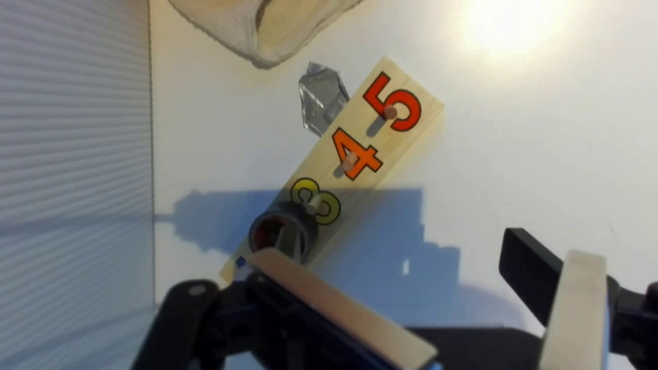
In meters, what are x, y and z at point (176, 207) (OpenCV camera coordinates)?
(-0.128, 0.017, 0.314)

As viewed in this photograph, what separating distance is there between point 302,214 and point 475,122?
140 millimetres

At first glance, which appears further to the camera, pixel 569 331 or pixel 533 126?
pixel 533 126

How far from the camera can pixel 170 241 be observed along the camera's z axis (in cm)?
32.1

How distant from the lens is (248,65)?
0.921 ft

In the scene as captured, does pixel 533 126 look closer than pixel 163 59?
Yes

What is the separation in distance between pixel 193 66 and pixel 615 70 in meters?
0.291

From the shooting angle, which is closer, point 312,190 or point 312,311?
point 312,311

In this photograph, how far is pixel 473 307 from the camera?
29.0 centimetres

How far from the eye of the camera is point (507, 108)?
10.20 inches

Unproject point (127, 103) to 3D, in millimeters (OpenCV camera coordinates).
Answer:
(-145, -60, 269)

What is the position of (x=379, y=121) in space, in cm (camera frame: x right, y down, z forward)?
(3.5, -4.7, 26.6)

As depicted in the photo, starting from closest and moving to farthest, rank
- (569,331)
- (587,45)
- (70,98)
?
(569,331) → (70,98) → (587,45)

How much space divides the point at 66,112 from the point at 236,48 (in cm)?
11.4

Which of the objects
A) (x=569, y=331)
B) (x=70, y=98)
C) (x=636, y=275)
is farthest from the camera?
(x=636, y=275)

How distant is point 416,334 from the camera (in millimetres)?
78

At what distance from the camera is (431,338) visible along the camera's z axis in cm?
8.2

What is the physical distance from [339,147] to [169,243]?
0.170m

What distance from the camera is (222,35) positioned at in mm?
264

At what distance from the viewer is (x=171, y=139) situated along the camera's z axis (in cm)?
30.2

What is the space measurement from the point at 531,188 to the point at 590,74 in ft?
0.270

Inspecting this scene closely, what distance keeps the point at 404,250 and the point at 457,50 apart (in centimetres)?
14.9

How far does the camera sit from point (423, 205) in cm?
28.1
